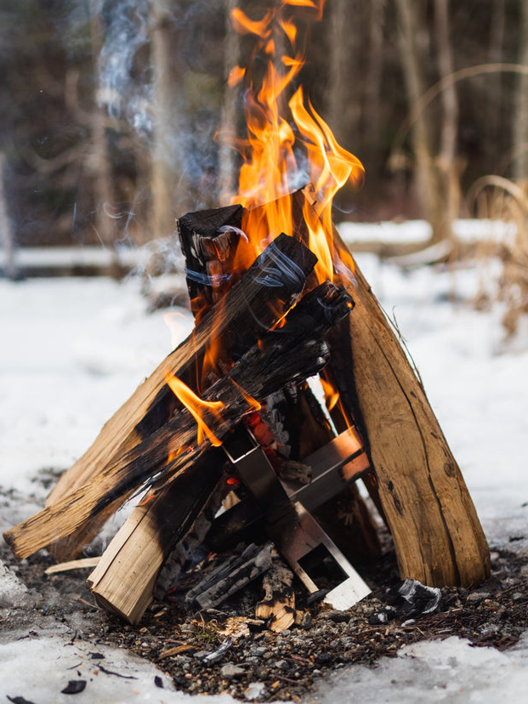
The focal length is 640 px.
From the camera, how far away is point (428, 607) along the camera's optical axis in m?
1.78

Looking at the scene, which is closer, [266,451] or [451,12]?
[266,451]

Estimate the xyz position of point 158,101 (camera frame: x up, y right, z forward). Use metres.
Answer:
(3.23, -1.36, 8.27)

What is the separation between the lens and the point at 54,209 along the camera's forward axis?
14.8m

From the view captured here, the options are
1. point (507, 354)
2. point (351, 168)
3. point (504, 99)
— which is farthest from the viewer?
point (504, 99)

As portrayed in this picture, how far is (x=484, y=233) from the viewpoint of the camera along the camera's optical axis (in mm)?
5859

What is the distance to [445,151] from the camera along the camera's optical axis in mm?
11352

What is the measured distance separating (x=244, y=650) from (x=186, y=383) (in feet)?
2.42

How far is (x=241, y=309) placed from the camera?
1773 millimetres

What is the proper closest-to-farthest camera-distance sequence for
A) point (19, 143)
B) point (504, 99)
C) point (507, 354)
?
1. point (507, 354)
2. point (19, 143)
3. point (504, 99)

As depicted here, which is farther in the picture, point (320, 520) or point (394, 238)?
point (394, 238)

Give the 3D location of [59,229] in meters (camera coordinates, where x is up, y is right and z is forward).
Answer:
(3.46, -5.78, 18.09)

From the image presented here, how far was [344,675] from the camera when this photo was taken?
5.01 ft

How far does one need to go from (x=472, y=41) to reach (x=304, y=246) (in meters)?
21.6

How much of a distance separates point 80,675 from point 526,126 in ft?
23.5

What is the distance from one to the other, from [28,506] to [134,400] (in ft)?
3.31

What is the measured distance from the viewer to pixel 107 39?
11.3 m

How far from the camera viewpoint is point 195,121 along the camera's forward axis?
1261cm

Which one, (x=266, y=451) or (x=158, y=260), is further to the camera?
(x=158, y=260)

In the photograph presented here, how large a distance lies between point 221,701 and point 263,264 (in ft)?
3.49

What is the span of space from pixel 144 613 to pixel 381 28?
2057cm

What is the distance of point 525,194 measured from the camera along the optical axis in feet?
15.8

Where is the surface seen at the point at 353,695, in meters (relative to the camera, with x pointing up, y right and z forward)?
(-0.77, 0.20, 1.44)
